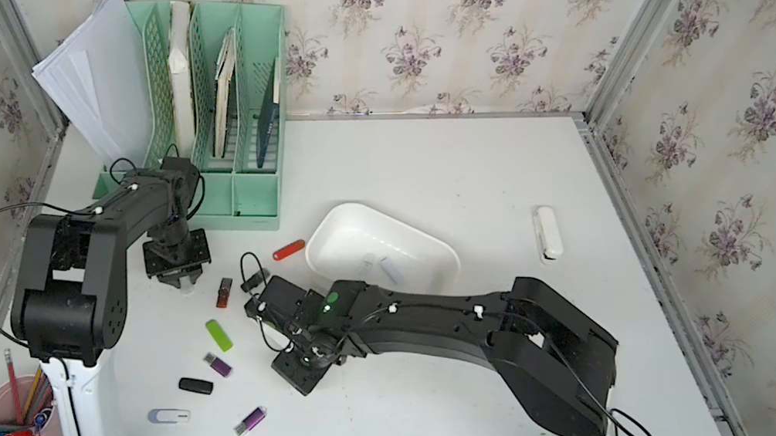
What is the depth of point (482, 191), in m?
1.11
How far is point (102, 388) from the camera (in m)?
0.59
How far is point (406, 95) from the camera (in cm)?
124.6
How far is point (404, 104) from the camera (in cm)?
125.7
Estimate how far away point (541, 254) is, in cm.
100.8
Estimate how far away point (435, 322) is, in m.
0.55
